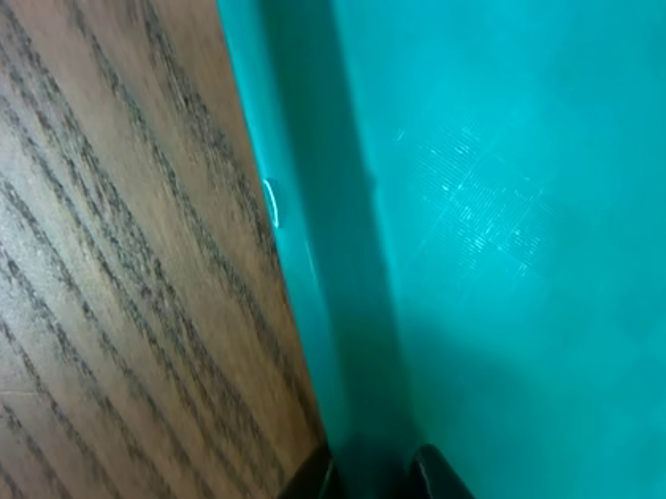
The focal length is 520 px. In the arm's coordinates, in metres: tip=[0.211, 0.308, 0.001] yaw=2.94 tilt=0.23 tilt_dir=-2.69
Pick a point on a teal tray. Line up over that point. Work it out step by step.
Teal tray: at (574, 175)
Going straight down, the gripper lands at: (372, 469)
Offset right in the picture ≈ 0.037 m
Offset up in the picture ≈ 0.053 m
Picture right, in the arm's axes = (cos(yaw), sin(yaw)) = (cos(2.94), sin(2.94)) = (-0.980, 0.200)
Picture up, in the arm's axes = (-sin(yaw), cos(yaw)) = (-0.200, -0.980)
Move = offset right × picture right + offset up × picture up = 0.037 × (-0.980, 0.200) + 0.053 × (-0.200, -0.980) = (-0.047, -0.045) m
Goal = tip + move = (0.211, 0.308) + (-0.047, -0.045) = (0.164, 0.263) m
Length of the move = √((-0.047)² + (-0.045)²) = 0.065 m
Lined up before moving (within 0.02 m)? 0.065 ≥ 0.02, so no
